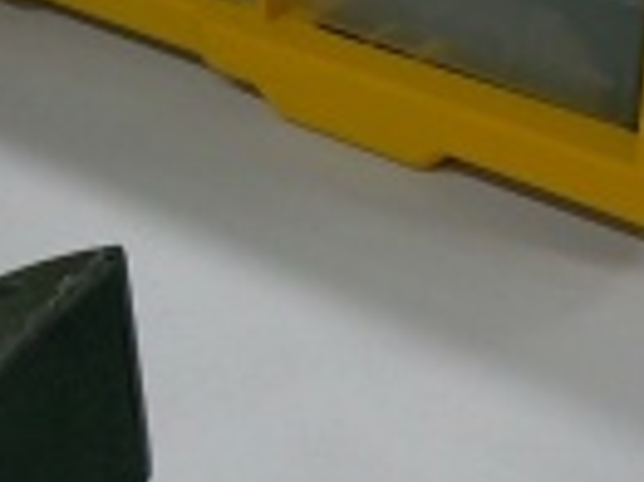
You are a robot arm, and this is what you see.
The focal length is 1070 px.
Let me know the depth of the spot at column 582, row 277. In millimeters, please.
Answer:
248 mm, roughly.
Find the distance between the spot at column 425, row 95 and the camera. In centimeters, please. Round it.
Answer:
Depth: 27 cm.
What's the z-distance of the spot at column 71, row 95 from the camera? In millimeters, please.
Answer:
Approximately 332 mm.
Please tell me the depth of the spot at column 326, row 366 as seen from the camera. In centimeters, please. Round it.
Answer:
It's 23 cm away.
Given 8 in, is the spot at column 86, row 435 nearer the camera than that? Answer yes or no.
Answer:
yes
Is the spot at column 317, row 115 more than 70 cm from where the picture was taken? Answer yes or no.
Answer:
no
